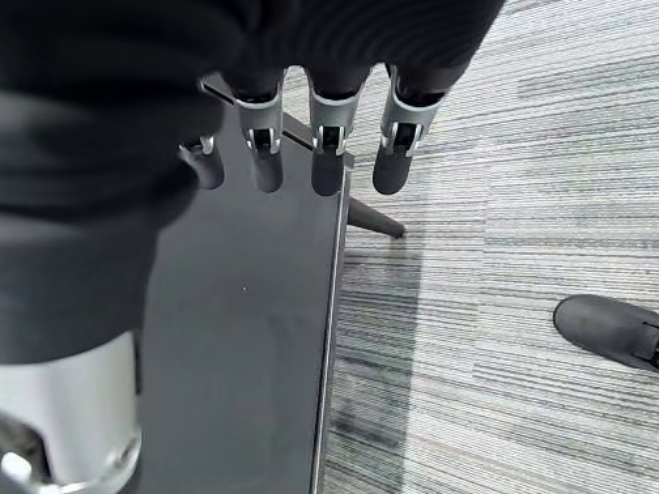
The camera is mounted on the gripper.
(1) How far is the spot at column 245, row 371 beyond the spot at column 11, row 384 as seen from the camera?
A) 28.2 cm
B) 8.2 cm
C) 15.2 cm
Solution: A
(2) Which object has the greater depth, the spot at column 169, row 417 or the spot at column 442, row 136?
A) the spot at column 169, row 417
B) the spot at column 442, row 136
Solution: B
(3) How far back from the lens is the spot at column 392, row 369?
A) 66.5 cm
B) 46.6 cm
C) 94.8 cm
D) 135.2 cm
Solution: A
